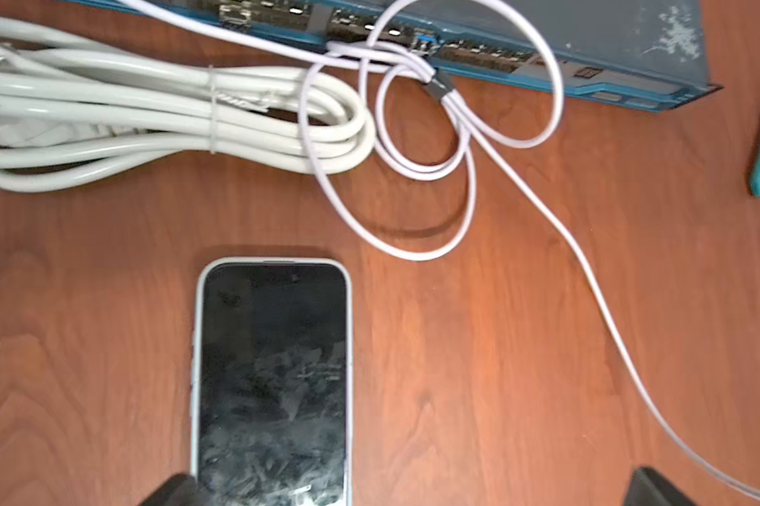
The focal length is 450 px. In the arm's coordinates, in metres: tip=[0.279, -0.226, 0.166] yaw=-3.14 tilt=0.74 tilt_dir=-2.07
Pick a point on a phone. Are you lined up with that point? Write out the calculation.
Phone: pixel (273, 428)
Going straight down, the gripper lands at: (303, 387)
Offset right in the picture ≈ -0.013 m
Offset up in the picture ≈ -0.017 m
Picture right, in the arm's axes = (cos(yaw), sin(yaw)) = (cos(-3.14), sin(-3.14)) = (-1.000, -0.002)
Picture up, in the arm's axes = (-sin(yaw), cos(yaw)) = (0.002, -1.000)
Move = offset right × picture right + offset up × picture up = -0.013 × (-1.000, -0.002) + (-0.017) × (0.002, -1.000) = (0.013, 0.017) m
New position = tip + move = (0.279, -0.226) + (0.013, 0.017) = (0.292, -0.209) m
Length of the move = √(0.013² + 0.017²) = 0.021 m
Lined up (within 0.02 m)? 0.021 ≥ 0.02, so no
